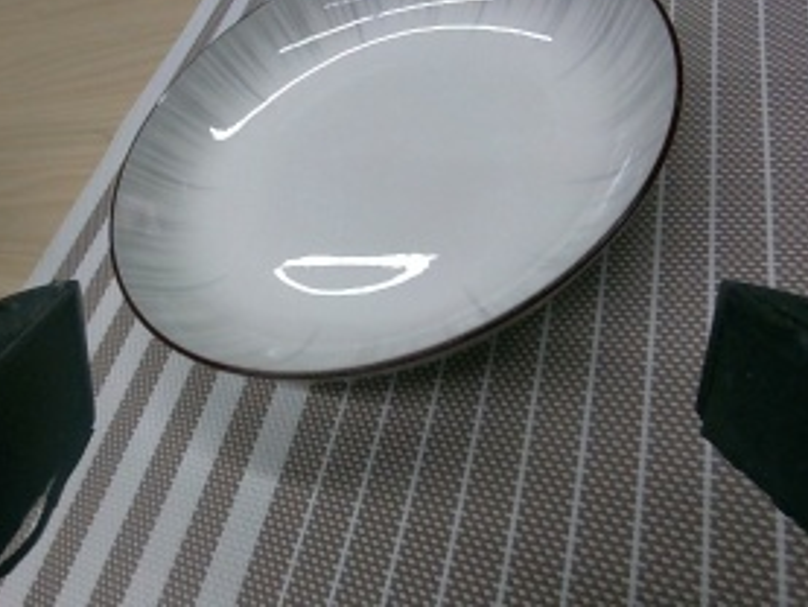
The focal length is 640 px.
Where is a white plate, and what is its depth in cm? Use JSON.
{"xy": [395, 156], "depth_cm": 22.8}
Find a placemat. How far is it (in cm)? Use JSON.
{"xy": [500, 477], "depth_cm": 15.3}
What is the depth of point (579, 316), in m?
0.168
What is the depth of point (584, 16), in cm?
20.3
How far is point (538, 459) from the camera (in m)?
0.152
